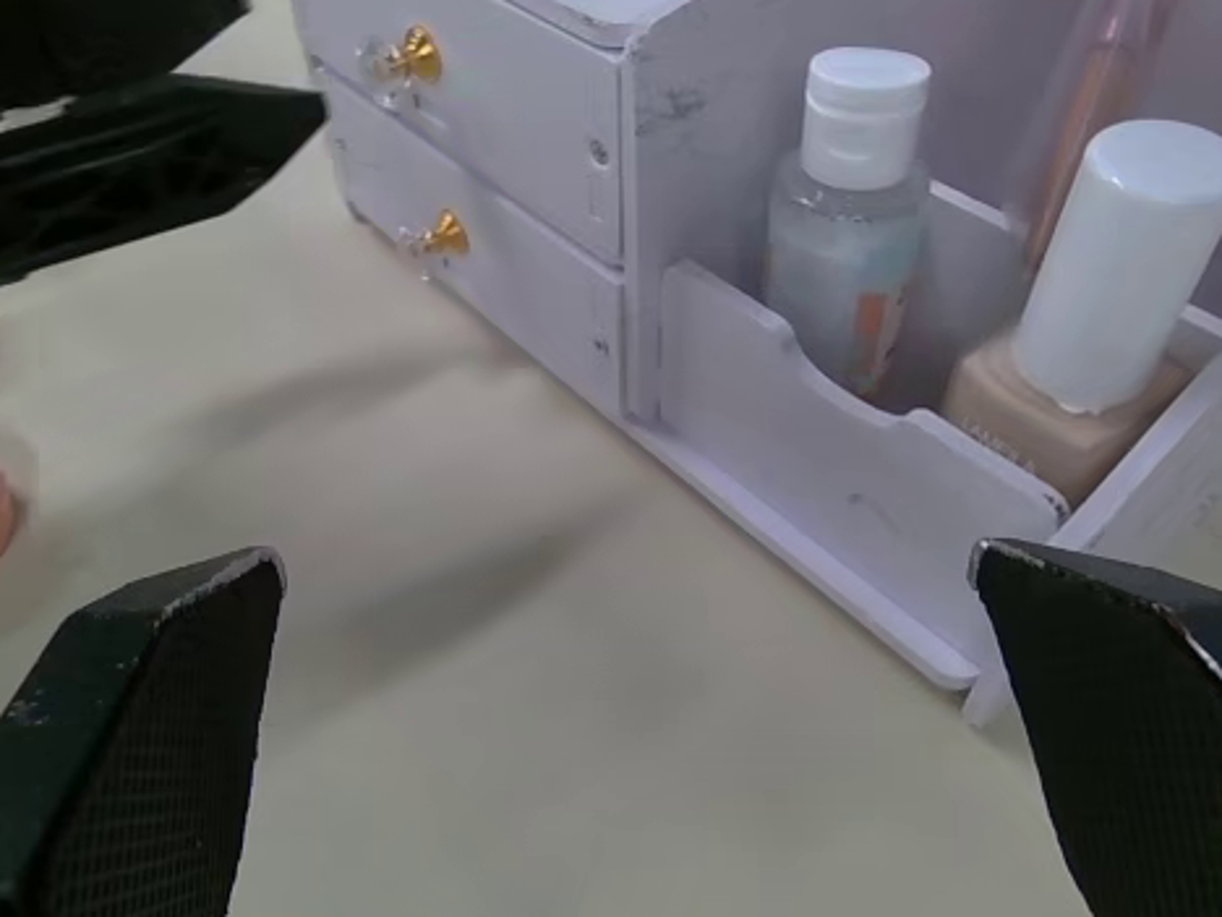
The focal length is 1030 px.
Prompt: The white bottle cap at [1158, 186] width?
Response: 0.023 metres

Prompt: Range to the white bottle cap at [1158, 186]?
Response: 0.158 metres

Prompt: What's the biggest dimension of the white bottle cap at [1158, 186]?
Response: 0.049 metres

